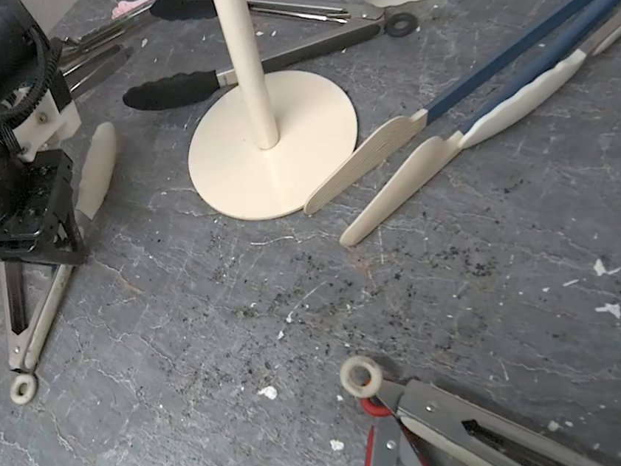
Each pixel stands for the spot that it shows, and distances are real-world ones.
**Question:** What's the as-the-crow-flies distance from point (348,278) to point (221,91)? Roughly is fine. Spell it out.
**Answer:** twenty-two centimetres

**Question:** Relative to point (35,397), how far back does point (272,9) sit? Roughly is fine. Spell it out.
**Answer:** fifteen centimetres

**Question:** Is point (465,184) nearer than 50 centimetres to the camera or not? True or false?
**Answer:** true

